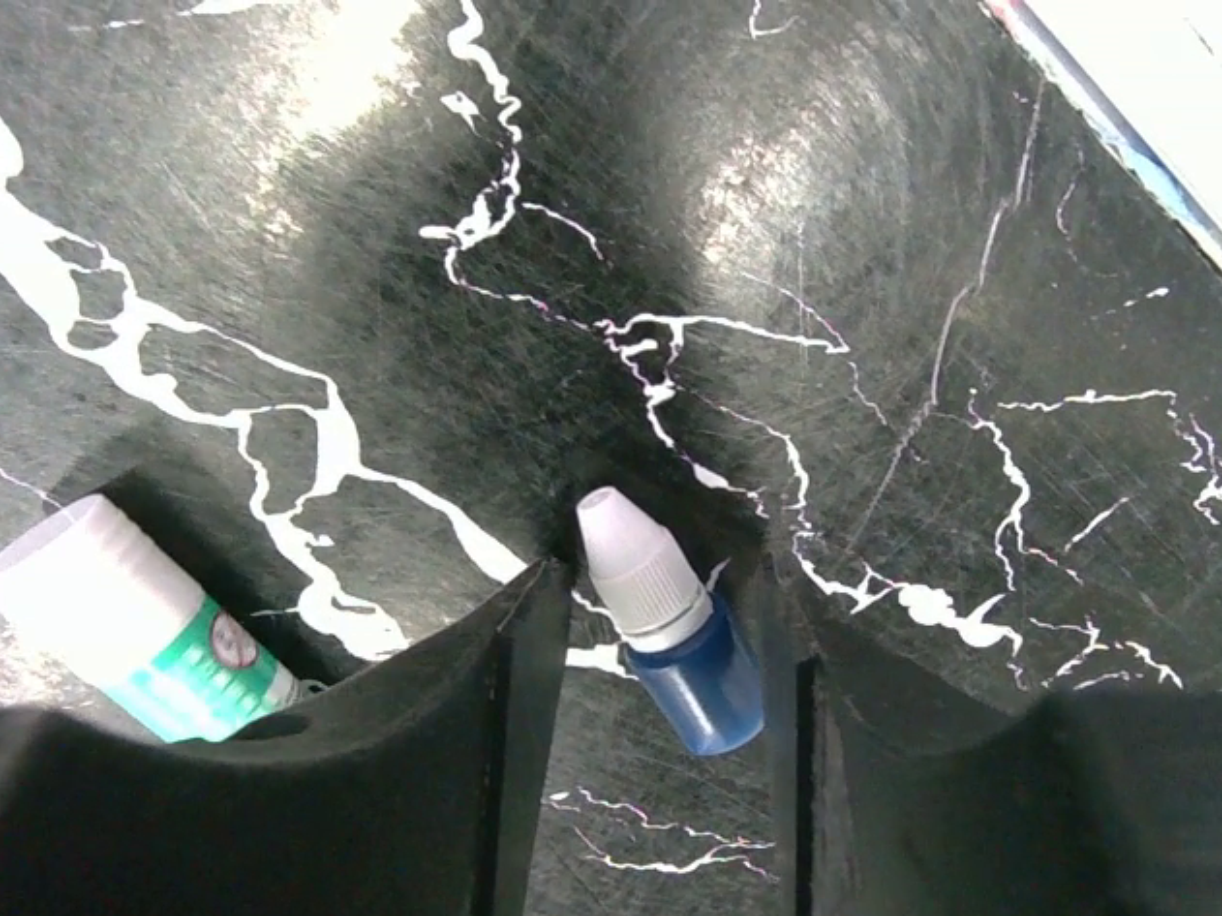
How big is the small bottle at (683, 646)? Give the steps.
True span ≈ 5.3 cm
Edges: (604, 488), (734, 748)
Apparent span = √((734 − 604)² + (748 − 488)²) = 291 px
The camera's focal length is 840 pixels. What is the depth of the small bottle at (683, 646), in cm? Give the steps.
Depth = focal length × true span / apparent span = 840 × 5.3 / 291 = 15.3 cm
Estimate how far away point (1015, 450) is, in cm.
15.9
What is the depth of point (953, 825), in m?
0.047
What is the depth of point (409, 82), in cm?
11.2
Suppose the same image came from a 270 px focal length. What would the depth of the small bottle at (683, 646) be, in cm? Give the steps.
Depth = focal length × true span / apparent span = 270 × 5.3 / 291 = 4.9 cm
